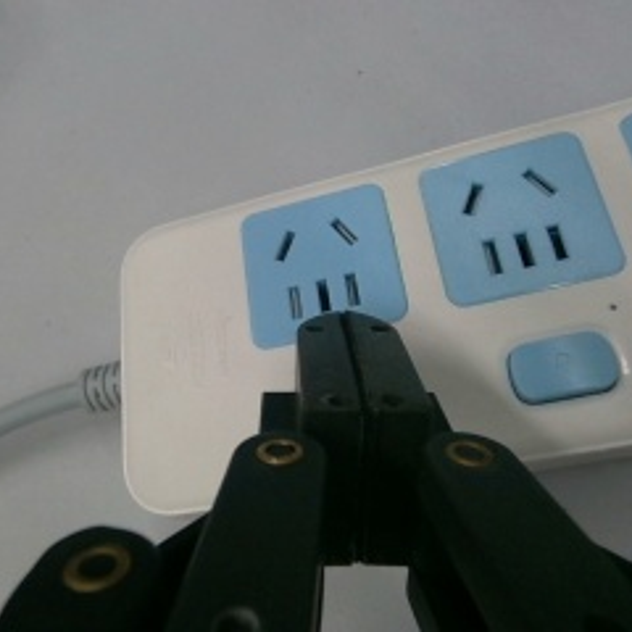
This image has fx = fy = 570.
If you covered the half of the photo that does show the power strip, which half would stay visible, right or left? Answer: Left.
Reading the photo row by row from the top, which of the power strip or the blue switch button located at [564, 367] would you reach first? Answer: The power strip.
